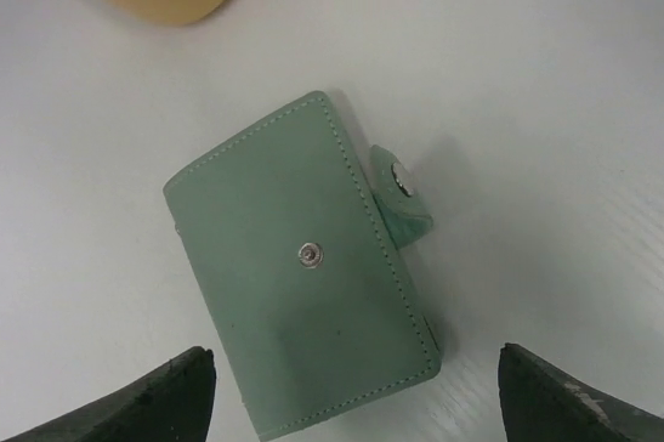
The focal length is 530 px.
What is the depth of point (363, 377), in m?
0.167
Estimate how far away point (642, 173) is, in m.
0.148
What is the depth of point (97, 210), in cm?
23.6
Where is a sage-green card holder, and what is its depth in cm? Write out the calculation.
Position in the image: (294, 233)
Edges: (263, 120), (372, 399)
Size in the image = sqrt((372 - 263)**2 + (399 - 120)**2) = 300 px
Real size ~ 10.2 cm
Distance from the camera = focal length * real size / size in the image = 530 * 10.2 / 300 = 18.0 cm
